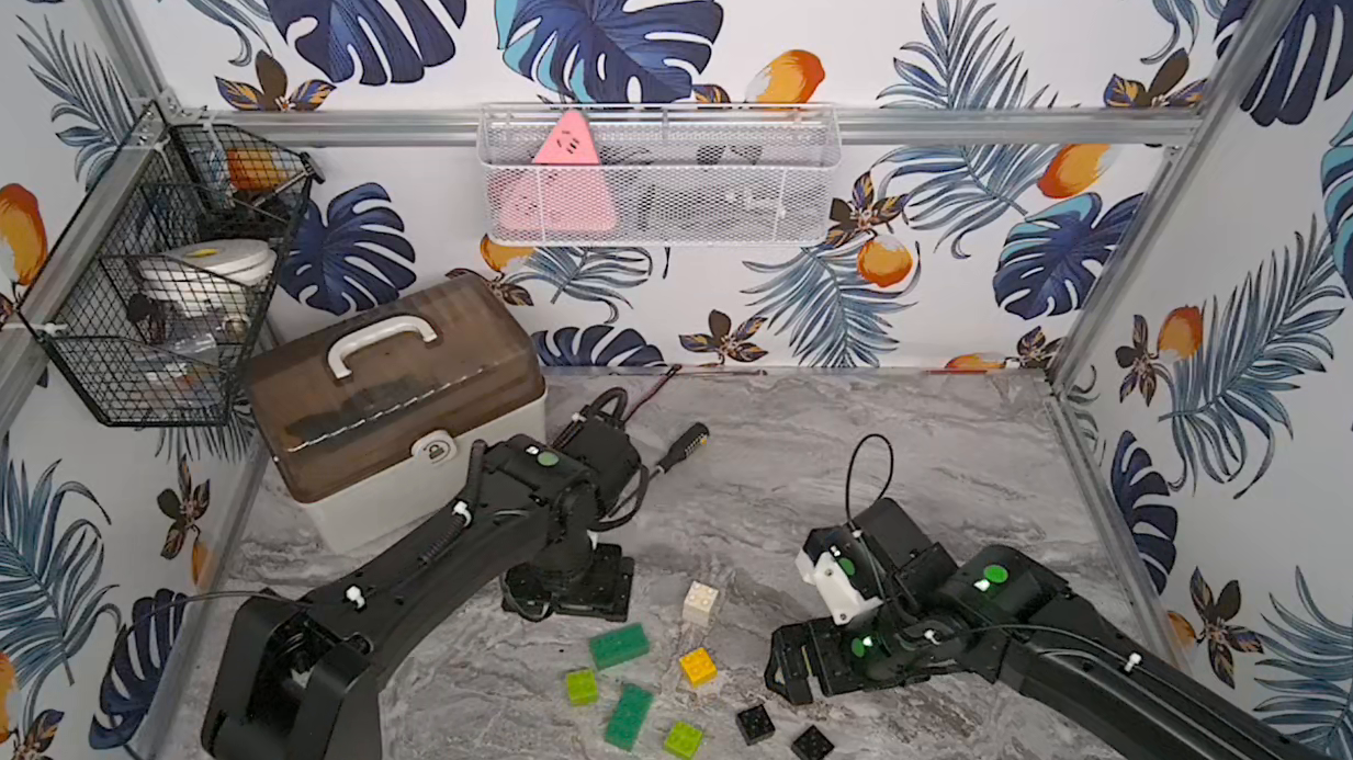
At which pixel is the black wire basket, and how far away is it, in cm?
(154, 290), 82.0 cm
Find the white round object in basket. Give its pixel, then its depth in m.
(200, 274), 0.807 m
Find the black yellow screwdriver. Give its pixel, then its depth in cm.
(698, 434), 113.0 cm
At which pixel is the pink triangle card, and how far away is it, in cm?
(564, 193), 88.8 cm
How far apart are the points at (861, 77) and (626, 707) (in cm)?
75.1
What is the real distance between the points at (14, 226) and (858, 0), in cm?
84.8
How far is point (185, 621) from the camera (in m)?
1.020
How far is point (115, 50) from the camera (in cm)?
86.2
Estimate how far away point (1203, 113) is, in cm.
93.0
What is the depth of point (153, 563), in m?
0.972
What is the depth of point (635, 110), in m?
0.952
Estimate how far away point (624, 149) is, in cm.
96.5
